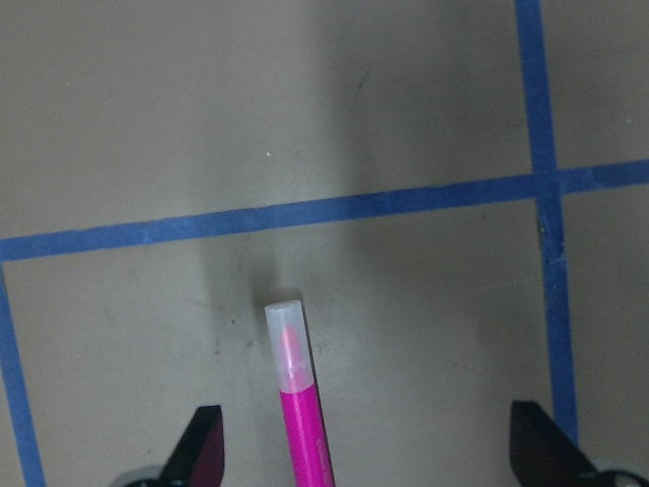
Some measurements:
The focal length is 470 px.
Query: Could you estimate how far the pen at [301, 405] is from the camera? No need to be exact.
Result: ~19 cm
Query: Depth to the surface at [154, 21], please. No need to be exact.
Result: ~18 cm
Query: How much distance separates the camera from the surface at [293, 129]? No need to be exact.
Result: ~18 cm
